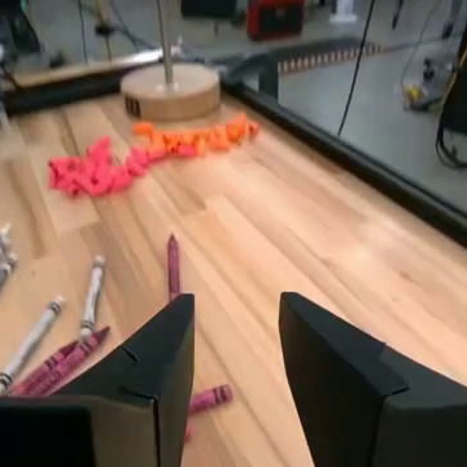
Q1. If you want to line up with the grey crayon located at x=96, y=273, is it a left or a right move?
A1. left

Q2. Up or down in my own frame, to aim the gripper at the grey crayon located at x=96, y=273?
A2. down

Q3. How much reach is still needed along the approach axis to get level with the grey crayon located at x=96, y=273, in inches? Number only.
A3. 7.9

